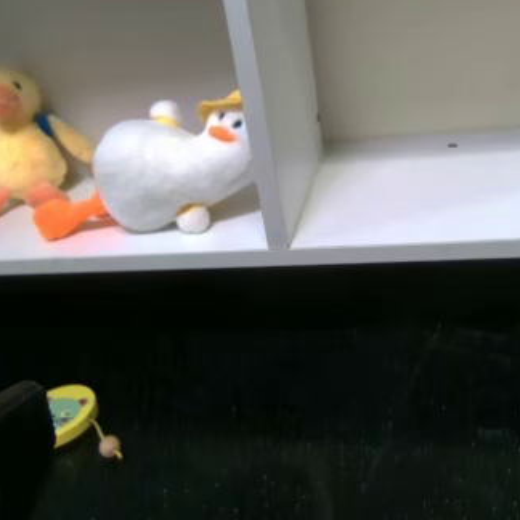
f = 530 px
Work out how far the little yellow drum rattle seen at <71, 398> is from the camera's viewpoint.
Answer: Along the camera's viewing axis, the little yellow drum rattle seen at <71, 398> is 34.4 cm out.
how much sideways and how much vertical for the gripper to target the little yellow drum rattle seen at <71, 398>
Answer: Aligning the claw with the little yellow drum rattle seen at <71, 398> in the gripper's frame takes 15.5 cm to the left and 18.4 cm down.
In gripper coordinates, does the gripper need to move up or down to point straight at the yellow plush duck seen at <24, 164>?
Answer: In the gripper's frame, pointing straight at the yellow plush duck seen at <24, 164> requires the gripper to move down.
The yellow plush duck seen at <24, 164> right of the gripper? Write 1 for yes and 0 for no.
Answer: 0
